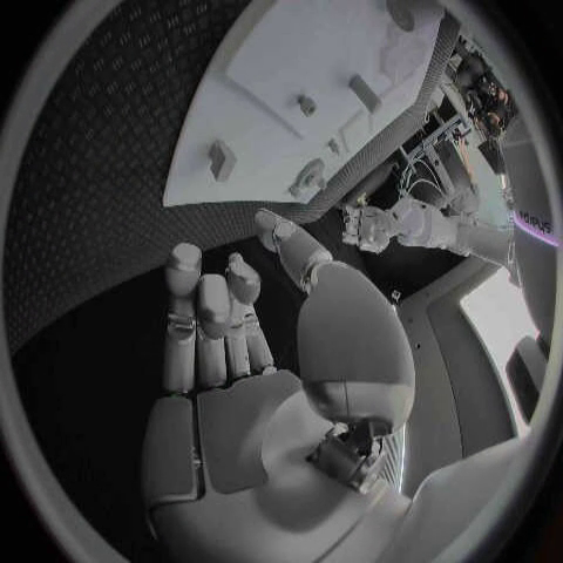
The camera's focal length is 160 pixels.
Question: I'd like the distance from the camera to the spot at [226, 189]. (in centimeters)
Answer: 17.8 centimeters.

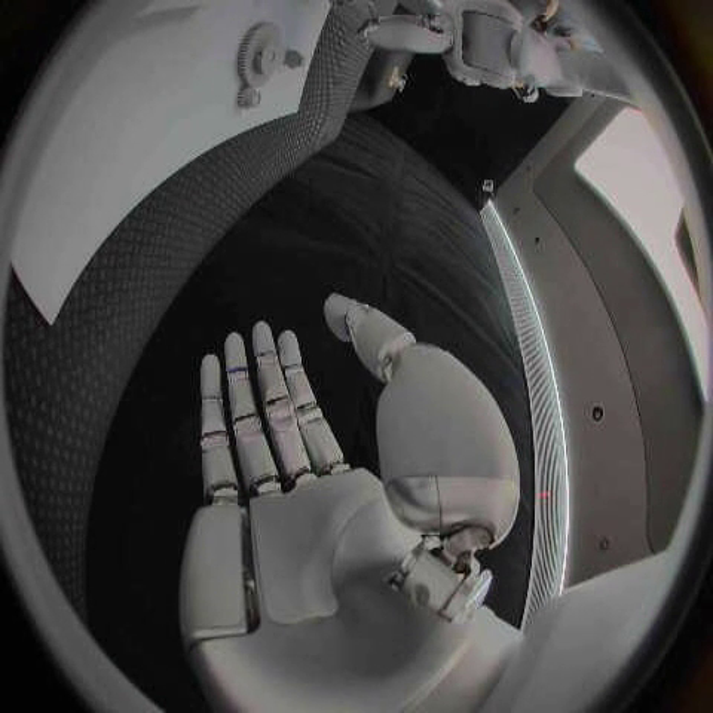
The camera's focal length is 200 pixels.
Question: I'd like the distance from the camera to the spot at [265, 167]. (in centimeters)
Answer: 26.2 centimeters.

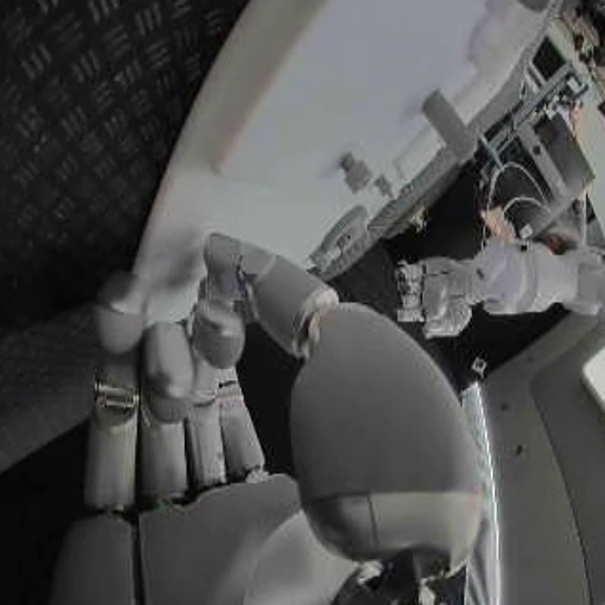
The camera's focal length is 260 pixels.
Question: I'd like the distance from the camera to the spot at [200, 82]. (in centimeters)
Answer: 6.2 centimeters.

